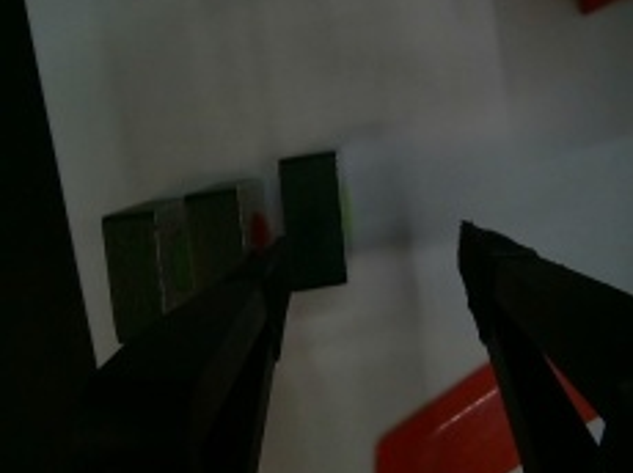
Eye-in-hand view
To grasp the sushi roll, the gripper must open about 2 cm.
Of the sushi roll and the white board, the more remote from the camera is the white board.
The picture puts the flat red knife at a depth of 20 cm.
